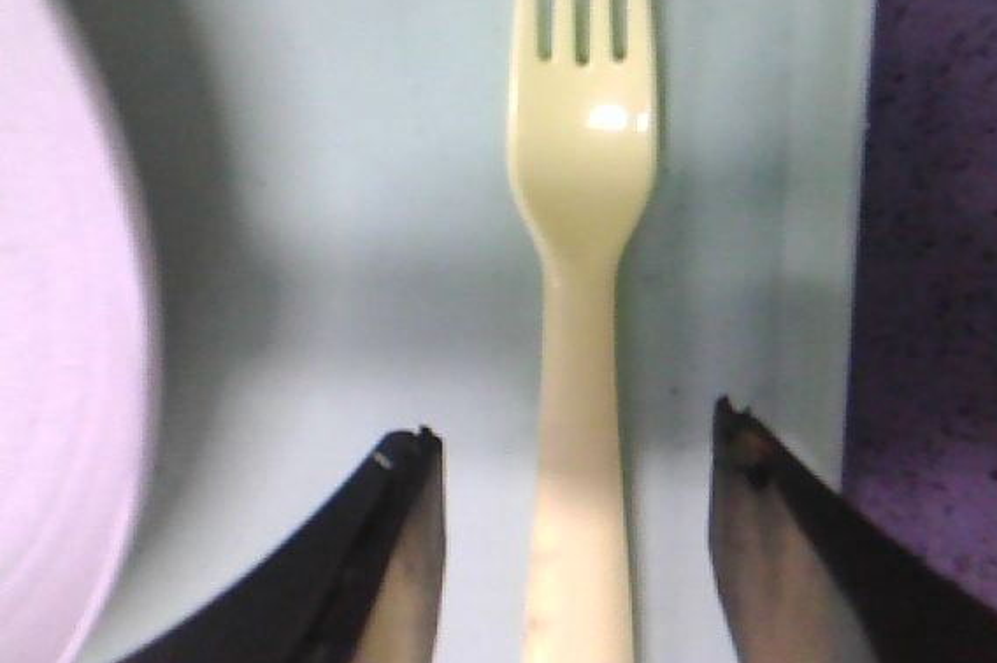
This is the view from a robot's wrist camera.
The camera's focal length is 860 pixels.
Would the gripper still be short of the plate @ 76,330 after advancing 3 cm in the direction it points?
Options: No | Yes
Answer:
Yes
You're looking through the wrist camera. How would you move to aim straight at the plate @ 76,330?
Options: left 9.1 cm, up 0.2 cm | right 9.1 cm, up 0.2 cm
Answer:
left 9.1 cm, up 0.2 cm
